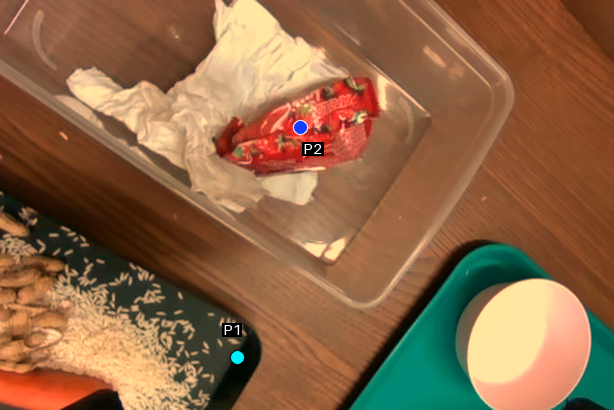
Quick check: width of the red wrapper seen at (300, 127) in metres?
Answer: 0.050 m
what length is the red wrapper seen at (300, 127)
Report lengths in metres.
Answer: 0.113 m
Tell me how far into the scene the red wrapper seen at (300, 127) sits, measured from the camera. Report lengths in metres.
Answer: 0.307 m
